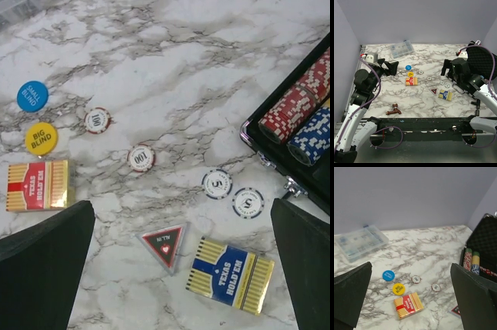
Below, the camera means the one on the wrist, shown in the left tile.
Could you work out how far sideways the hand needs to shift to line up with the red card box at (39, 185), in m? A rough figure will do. left: 0.21 metres
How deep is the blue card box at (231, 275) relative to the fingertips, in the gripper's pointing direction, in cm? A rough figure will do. 5 centimetres
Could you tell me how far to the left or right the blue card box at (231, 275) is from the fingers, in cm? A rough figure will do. right: 5 centimetres
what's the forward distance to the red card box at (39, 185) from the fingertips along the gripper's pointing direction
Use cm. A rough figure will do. 17 centimetres
